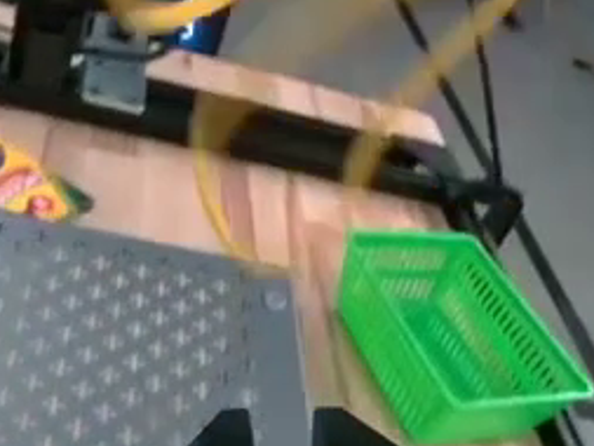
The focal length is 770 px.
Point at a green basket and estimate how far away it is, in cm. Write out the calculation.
Location: (477, 374)
Edge pixels: (398, 232), (514, 436)
Span in the image = sqrt((514 - 398)^2 + (436 - 232)^2) = 235 px
True span ≈ 15.6 cm
Depth = focal length * true span / span in the image = 770 * 15.6 / 235 = 51.1 cm
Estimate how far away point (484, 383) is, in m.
0.520
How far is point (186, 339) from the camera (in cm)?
27.5
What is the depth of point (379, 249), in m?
0.524
